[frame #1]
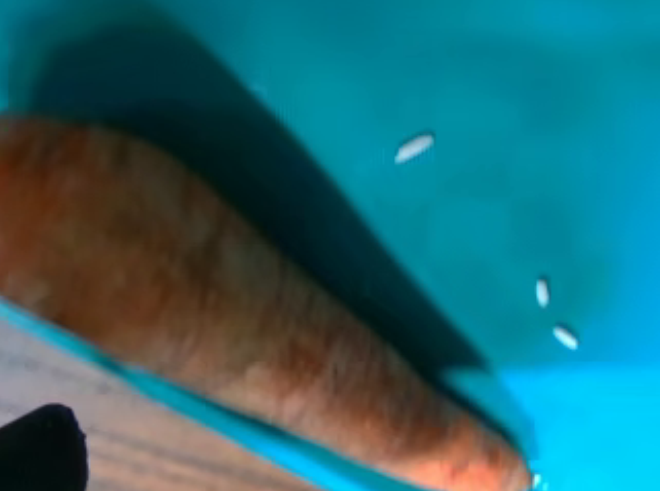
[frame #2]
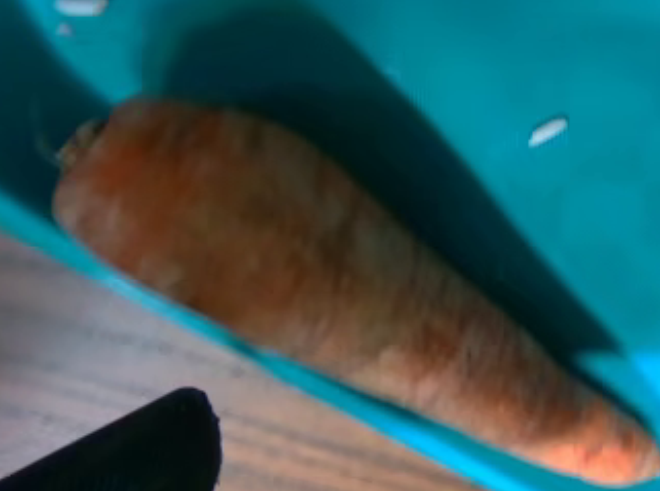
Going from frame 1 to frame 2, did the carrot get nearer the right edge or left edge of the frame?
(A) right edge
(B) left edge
A
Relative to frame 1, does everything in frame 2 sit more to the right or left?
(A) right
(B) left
A
